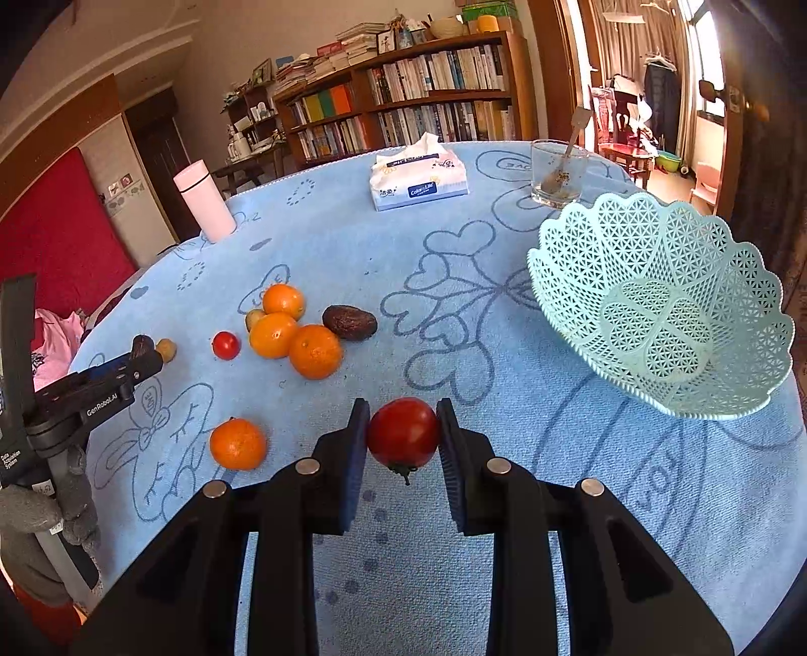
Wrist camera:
max dimension of the dark oval fruit at (348, 322)	0.04 metres.
range to the dark oval fruit at (348, 322)	0.22 metres.
the dark oval fruit at (348, 322)–the small red fruit at (404, 431) distance	0.13 metres.
